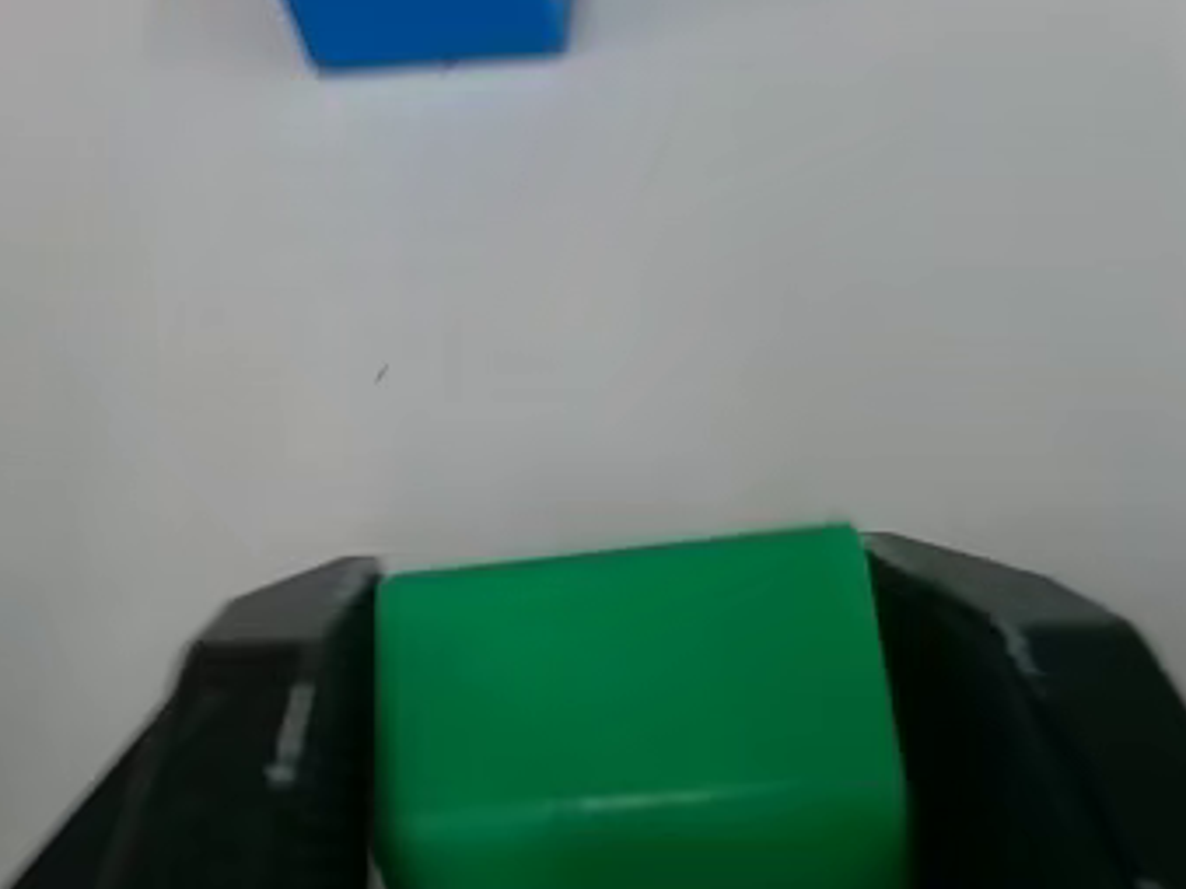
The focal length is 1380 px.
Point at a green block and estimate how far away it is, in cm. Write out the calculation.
Location: (638, 747)
Edges: (379, 823), (896, 763)
Apparent size = sqrt((896 - 379)^2 + (823 - 763)^2) = 520 px
Actual size: about 2.9 cm
Depth = focal length * actual size / apparent size = 1380 * 2.9 / 520 = 7.7 cm
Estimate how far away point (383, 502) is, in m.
0.126
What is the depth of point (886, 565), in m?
0.088
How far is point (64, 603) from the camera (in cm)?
12.8
